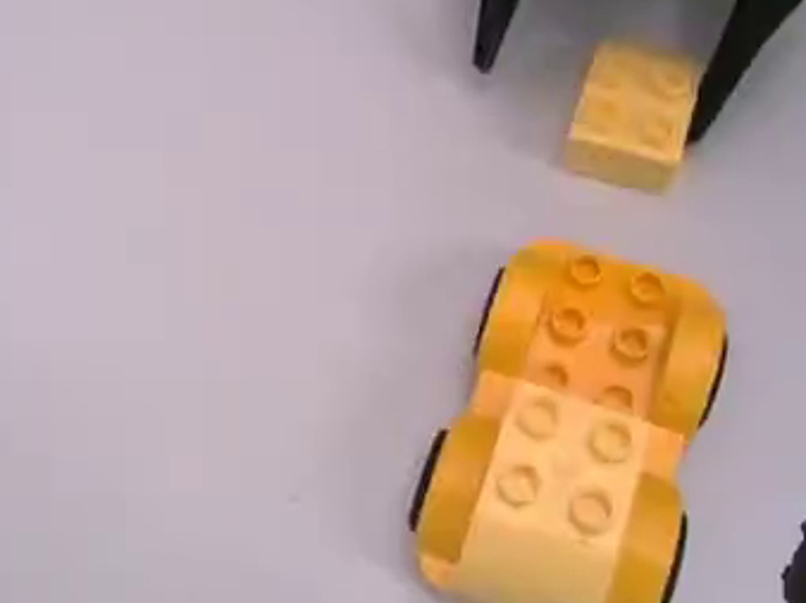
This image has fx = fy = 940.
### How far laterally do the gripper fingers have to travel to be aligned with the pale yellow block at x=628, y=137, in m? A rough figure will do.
right 0.08 meters

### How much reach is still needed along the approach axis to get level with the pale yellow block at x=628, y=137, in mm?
180 millimeters

